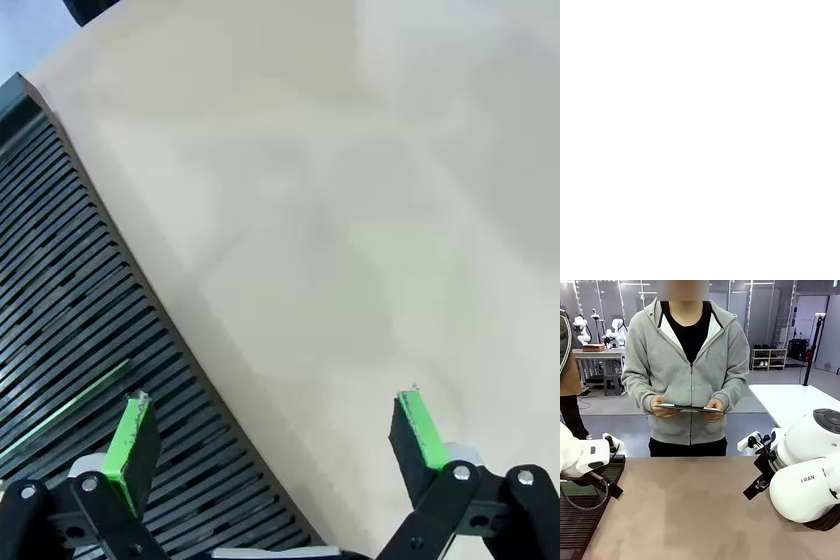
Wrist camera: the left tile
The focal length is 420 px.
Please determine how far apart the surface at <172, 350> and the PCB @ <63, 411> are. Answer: 8.3 cm
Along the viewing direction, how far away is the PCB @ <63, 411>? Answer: It's about 22.7 cm away.
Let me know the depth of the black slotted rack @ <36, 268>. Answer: Close to 24.3 cm.
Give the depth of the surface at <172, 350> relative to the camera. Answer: The depth is 22.8 cm.
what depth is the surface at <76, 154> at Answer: Somewhere near 27.7 cm.
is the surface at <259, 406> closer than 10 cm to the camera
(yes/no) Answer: No
